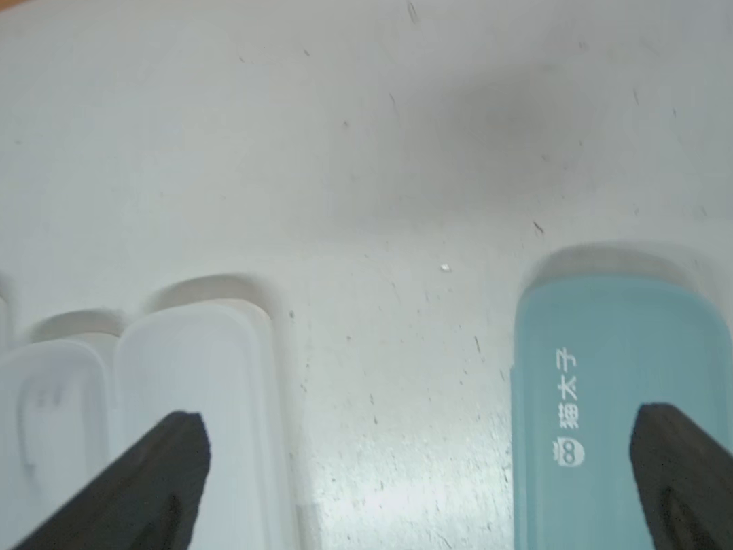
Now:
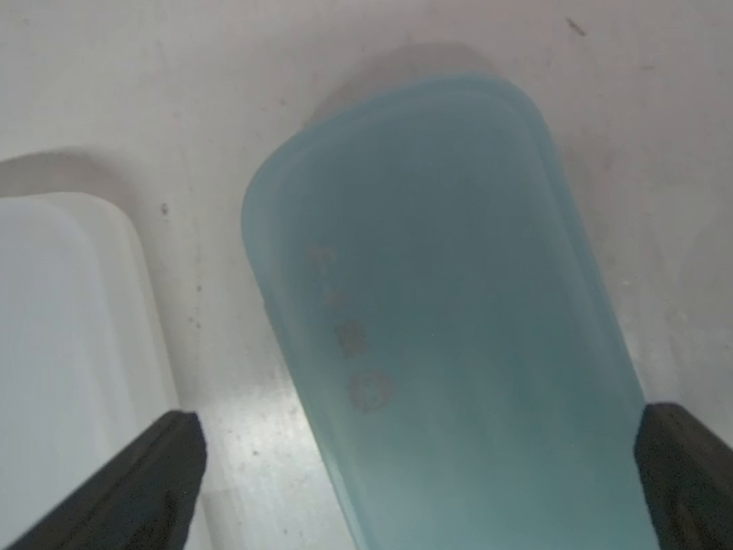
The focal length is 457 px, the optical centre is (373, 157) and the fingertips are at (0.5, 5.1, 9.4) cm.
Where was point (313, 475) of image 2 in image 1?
[369, 499]
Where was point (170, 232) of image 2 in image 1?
[293, 329]
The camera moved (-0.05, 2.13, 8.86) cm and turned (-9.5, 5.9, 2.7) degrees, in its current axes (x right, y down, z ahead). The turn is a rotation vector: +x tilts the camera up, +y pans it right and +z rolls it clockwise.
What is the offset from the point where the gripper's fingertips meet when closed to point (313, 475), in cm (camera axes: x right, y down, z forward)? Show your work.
Match in image 1: (369, 499)
Lens distortion: small, but non-square pixels can throw off triangulation
Depth by eye ≈ 12.5 cm
Right of the camera ≈ -1.7 cm
Down from the camera ≈ 8.1 cm
From the fingertips = (right, down, depth) − fingertips = (-1.7, 8.1, 12.5) − (0.5, 5.1, 9.4) = (-2.2, 3.0, 3.1) cm
Would closing now pinch that exact spot? no
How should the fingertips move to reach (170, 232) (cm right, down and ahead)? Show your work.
Match in image 1: (293, 329)
Lens distortion: small
With the camera's turn undone = (293, 329) rotated by (9.5, -5.9, -2.7) degrees = (255, 254)
Disparity in x = 255 − 170 = 85 px
Pixels from centre = 255 − 373 = -118 px
Depth = (focal length × move right − pixels from centre × move ahead) ÷ disparity = (457 × (-0.05) − (-118) × 8.86) ÷ 85 = (-22.85 − (-1045.48)) ÷ 85 = 1022.63 ÷ 85 = 12.0 cm
Right of the camera = (x − centre x) × depth ÷ focal length = (170 − 373) × 12.0 ÷ 457 = -5.3 cm
Down from the camera = (y − centre y) × depth ÷ focal length = (232 − 157) × 12.0 ÷ 457 = 2.0 cm
From the fingertips = (right, down, depth) − fingertips = (-5.3, 2.0, 12.0) − (0.5, 5.1, 9.4) = (-5.8, -3.1, 2.6) cm
Would closing now pinch that exact spot? no
